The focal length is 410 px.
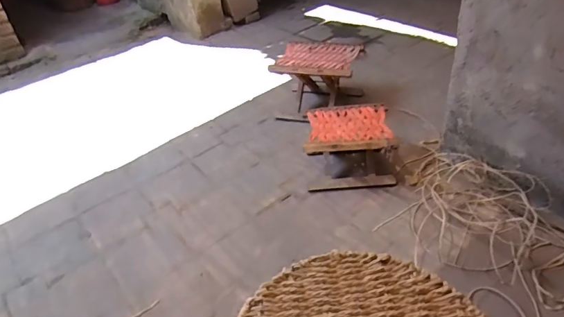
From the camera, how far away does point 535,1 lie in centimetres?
97.0

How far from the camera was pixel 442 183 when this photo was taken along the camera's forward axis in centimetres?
130.2

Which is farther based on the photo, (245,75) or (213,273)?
(245,75)

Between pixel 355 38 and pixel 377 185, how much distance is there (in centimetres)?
139.4

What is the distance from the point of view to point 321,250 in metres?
1.164

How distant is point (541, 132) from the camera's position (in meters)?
1.137

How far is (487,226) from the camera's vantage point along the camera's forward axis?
46.51 inches

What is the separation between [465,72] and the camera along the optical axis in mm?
1222

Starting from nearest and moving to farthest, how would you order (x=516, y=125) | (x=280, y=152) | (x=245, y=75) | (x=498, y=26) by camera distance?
1. (x=498, y=26)
2. (x=516, y=125)
3. (x=280, y=152)
4. (x=245, y=75)

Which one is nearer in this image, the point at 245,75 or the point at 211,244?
the point at 211,244

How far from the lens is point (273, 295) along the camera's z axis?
423 millimetres

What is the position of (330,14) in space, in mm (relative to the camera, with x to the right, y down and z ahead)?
(326, -974, 2786)

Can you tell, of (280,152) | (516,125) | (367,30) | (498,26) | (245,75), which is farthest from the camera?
(367,30)

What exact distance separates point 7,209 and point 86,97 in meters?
0.916

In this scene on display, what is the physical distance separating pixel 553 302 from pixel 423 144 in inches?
27.56

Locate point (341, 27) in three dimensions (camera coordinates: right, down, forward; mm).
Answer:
(367, -810, 2549)

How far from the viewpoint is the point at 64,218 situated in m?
1.401

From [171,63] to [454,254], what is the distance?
1.944 m

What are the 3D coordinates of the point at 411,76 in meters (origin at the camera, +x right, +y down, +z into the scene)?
(0.580, -0.367, 1.846)

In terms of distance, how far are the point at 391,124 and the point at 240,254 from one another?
0.909 metres

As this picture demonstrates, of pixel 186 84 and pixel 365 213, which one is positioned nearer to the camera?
pixel 365 213

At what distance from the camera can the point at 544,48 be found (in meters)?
1.012

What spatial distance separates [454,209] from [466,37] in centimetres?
50.3
